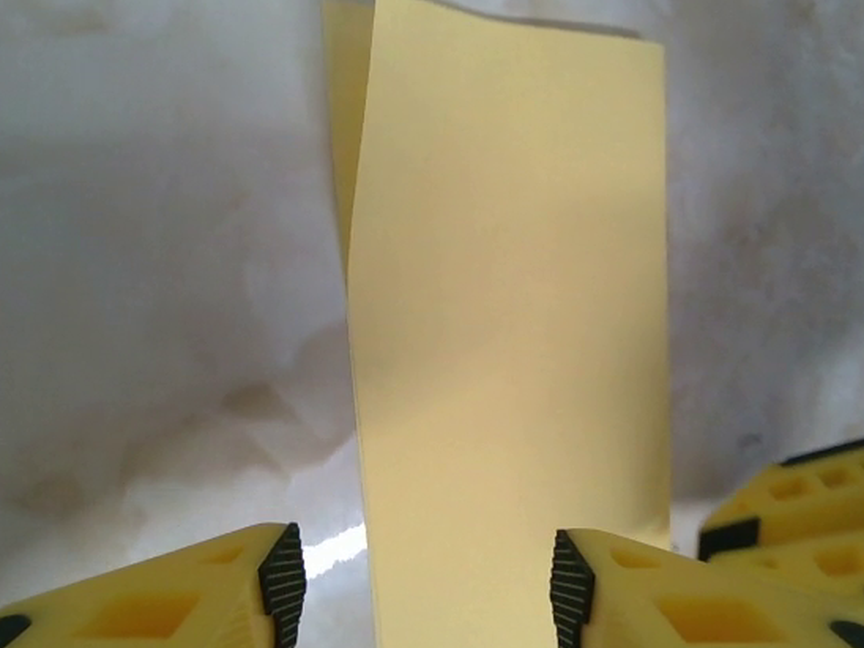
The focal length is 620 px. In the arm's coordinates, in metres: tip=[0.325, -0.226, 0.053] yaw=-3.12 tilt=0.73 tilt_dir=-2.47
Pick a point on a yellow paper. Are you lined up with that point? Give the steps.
Yellow paper: pixel (508, 316)
Going straight down, the gripper lands at: (315, 491)
Gap right in the image ~ 0.051 m
Gap up in the image ~ 0.036 m
Image right, in the arm's axes = (cos(yaw), sin(yaw)) = (cos(-3.12), sin(-3.12)) = (-1.000, -0.022)
Image up, in the arm's axes = (-sin(yaw), cos(yaw)) = (0.022, -1.000)
Move = gap right * image right + gap up * image up = 0.051 * (-1.000, -0.022) + 0.036 * (0.022, -1.000) = (-0.050, -0.037) m
Target = tip + move = (0.325, -0.226) + (-0.050, -0.037) = (0.275, -0.263) m
Length of the move = sqrt((-0.050)**2 + (-0.037)**2) = 0.062 m
Lined up (within 0.02 m)? 0.062 >= 0.02, so no
